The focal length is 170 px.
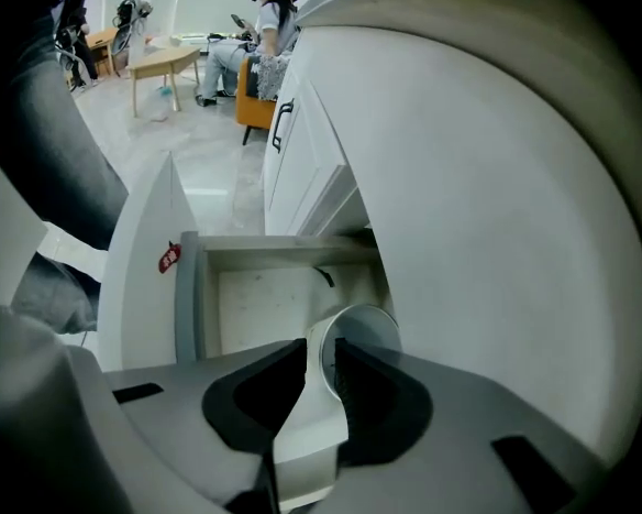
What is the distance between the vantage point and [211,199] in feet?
2.341

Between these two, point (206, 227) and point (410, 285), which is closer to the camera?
point (410, 285)

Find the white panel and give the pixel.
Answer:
[144, 291]

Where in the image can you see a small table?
[165, 65]

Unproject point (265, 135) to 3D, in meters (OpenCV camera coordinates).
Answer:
(-0.386, -0.846, 0.967)

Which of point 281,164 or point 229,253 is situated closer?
point 229,253

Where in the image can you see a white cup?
[368, 332]

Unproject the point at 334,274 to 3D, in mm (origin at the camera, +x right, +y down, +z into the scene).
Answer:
(18, 23, 215)

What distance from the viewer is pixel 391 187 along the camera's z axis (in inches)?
3.05

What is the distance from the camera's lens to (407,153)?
2.58 inches

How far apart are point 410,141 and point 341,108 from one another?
92 millimetres

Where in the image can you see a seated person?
[279,28]

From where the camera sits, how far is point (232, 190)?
2.504ft

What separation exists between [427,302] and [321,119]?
19.1cm

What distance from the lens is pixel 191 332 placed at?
0.083m

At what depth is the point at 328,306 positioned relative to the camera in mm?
198

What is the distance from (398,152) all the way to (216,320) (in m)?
0.192

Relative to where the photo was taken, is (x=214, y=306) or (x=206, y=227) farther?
(x=206, y=227)

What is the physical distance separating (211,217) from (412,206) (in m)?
0.857

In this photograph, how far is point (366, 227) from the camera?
0.185m

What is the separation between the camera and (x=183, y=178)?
68.9cm

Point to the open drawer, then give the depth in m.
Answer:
(186,299), 0.088 m
